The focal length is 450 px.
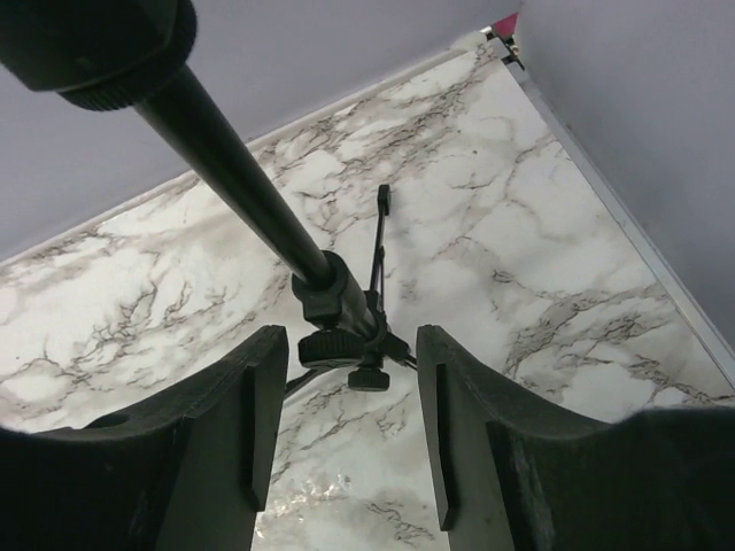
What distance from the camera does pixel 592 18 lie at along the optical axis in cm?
29.4

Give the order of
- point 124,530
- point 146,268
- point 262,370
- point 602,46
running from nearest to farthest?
point 124,530, point 262,370, point 602,46, point 146,268

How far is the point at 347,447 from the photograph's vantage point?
27.8 cm

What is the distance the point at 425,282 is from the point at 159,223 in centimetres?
21.3

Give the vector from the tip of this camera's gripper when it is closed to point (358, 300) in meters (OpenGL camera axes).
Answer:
(0.002, 0.012, -0.014)

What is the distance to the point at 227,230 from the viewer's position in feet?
1.11

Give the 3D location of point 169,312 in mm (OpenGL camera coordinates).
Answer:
(-146, -25, -325)

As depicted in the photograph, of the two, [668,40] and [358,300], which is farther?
[668,40]

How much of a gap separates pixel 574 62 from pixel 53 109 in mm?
354

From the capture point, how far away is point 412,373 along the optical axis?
0.936 ft

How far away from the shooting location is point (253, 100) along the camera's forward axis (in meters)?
0.34

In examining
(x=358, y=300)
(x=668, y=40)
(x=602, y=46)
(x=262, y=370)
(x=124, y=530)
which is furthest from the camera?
(x=602, y=46)

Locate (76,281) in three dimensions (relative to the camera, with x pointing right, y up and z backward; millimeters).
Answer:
(-228, -3, -346)

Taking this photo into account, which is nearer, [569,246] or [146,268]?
[569,246]

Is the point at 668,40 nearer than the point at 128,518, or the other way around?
the point at 128,518

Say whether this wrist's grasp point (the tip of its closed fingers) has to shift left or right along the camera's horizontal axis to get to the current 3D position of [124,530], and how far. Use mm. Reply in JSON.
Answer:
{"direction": "left", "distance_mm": 25}

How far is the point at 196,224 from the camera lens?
346mm

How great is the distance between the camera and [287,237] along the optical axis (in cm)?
10.7

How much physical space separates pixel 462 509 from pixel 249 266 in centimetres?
27.1

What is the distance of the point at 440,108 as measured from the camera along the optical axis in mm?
345

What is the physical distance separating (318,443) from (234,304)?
11.3 centimetres

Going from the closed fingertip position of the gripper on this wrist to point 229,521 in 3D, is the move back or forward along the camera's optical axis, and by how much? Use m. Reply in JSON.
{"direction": "back", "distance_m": 0.062}

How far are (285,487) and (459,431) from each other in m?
0.23

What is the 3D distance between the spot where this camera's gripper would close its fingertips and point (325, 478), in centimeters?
16.4

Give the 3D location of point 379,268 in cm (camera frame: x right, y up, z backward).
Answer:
(0.6, 0.7, -30.6)

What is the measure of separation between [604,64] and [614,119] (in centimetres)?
3.7

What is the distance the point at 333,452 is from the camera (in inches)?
10.96
